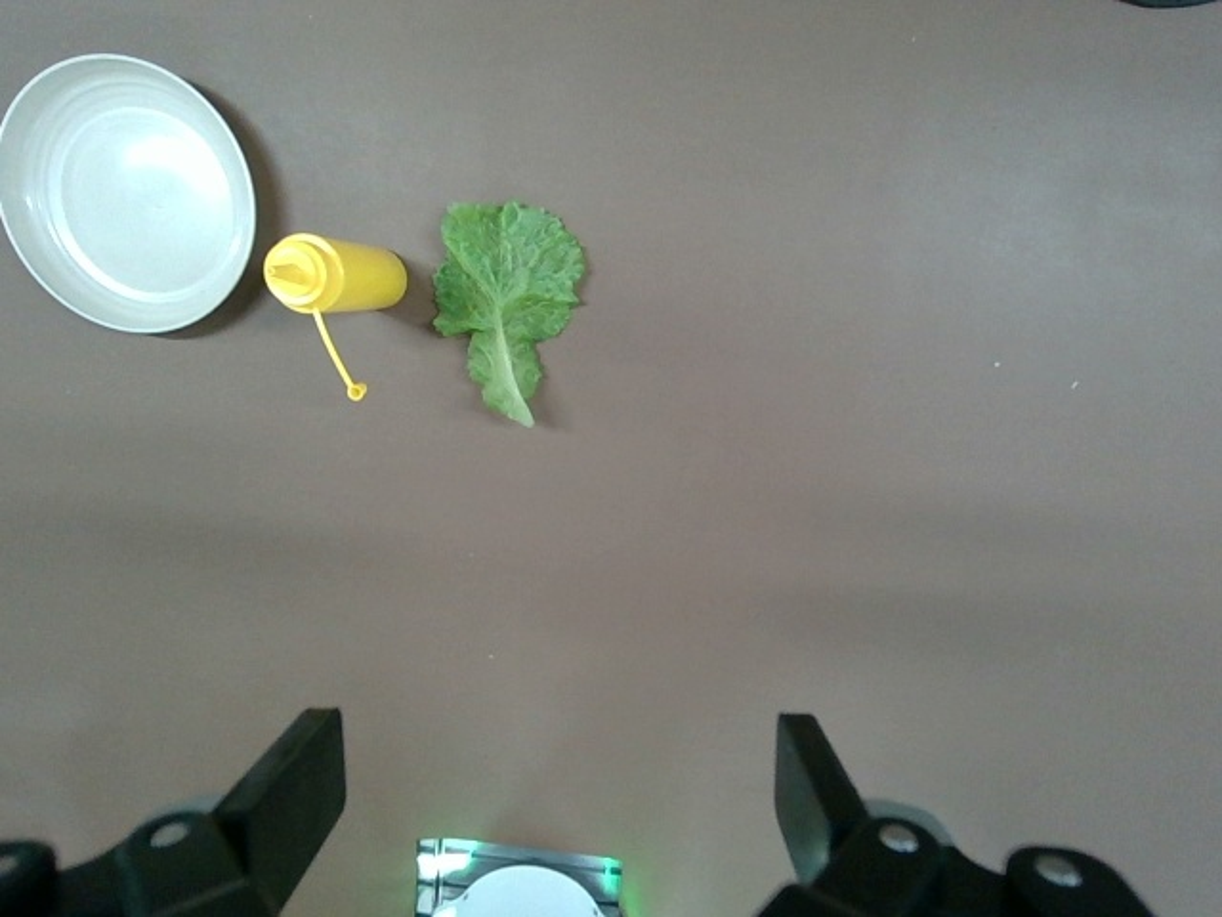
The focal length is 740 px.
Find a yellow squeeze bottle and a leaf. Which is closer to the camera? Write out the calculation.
Yellow squeeze bottle: pixel (316, 276), depth ~ 44.0 cm
Leaf: pixel (510, 268), depth ~ 56.5 cm
Comparison: 44.0 < 56.5
Closer to the camera: yellow squeeze bottle
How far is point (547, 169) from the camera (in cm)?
56.5
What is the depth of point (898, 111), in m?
0.54
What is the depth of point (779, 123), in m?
0.55
